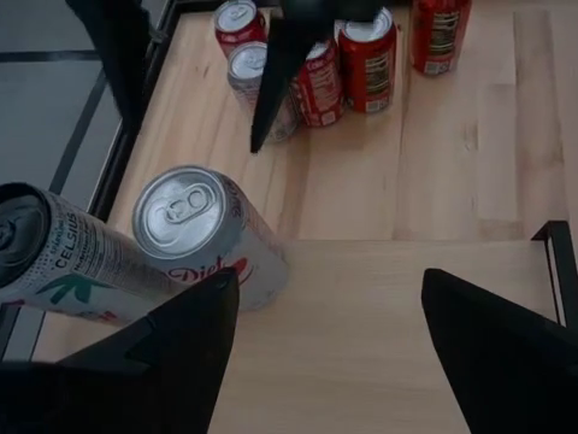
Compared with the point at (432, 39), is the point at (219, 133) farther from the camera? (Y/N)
Y

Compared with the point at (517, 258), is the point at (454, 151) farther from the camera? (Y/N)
Y

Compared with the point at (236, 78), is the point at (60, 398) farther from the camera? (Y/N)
N

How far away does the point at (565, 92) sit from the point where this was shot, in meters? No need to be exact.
0.47 m

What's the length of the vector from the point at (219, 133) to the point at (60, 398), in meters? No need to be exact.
0.54 m

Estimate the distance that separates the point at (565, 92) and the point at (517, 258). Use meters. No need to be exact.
0.32 m

